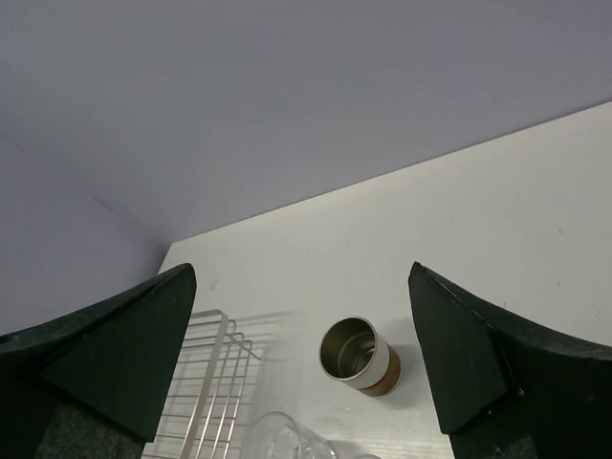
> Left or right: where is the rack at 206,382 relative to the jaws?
Left
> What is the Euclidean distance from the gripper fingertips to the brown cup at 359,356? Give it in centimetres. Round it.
39 cm
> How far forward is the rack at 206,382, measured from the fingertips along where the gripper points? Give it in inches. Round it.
3 in
